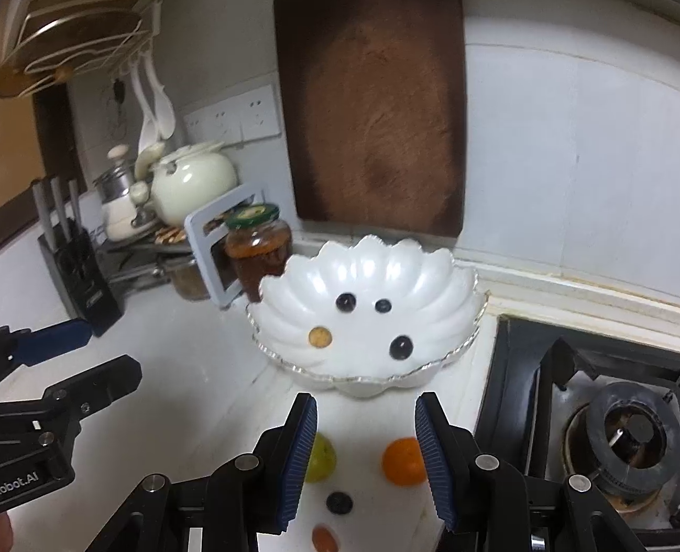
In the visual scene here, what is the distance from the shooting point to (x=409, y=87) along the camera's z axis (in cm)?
34.4

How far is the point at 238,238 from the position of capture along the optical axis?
0.44 meters

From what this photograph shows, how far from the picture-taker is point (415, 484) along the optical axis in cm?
22.0

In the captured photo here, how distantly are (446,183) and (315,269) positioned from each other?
0.22 m

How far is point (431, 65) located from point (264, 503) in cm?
41.9

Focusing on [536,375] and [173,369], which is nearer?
[536,375]

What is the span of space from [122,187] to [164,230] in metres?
0.15

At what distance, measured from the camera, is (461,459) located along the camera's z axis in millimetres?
71

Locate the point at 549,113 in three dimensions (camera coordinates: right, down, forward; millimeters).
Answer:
(246, -208, 296)

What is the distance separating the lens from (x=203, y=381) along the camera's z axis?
37.8cm

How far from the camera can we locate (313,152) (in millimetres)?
458

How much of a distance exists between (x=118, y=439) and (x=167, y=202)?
362 millimetres

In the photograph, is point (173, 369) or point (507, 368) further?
point (173, 369)

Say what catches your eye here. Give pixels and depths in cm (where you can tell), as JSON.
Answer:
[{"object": "white scalloped bowl", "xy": [435, 279], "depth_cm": 44.3}, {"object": "green fruit", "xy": [324, 458], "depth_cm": 23.4}, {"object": "red grape", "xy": [325, 542], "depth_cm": 18.7}, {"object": "gas stove", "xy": [634, 426]}, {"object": "dark berry", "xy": [339, 503], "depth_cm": 21.6}]

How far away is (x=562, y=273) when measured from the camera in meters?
0.39

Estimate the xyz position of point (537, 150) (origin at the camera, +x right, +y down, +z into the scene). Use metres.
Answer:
(0.240, -0.166, 0.329)

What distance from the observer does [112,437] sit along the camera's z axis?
30.3cm

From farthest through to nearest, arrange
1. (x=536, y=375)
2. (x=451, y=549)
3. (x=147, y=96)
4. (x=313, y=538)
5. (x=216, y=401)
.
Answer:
(x=147, y=96), (x=216, y=401), (x=536, y=375), (x=313, y=538), (x=451, y=549)
